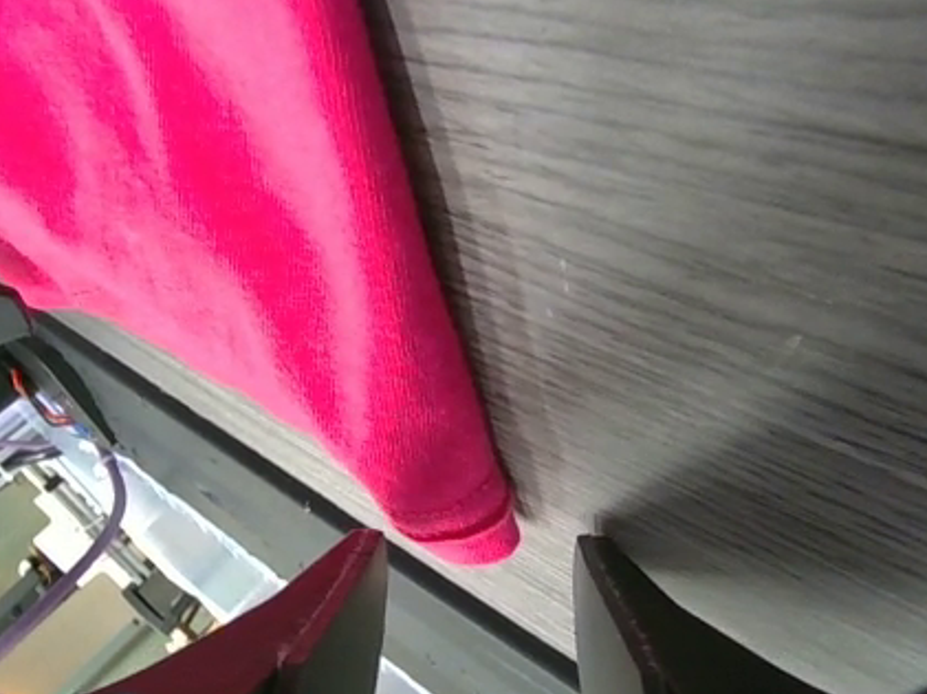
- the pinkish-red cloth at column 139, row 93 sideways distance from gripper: Left: 47 millimeters.
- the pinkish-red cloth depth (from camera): 122 millimeters.
